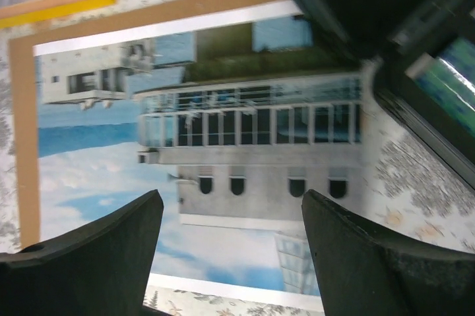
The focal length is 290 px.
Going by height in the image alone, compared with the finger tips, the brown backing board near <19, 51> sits higher.
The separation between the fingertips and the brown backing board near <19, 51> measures 16.1 inches.
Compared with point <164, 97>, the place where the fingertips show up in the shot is lower.
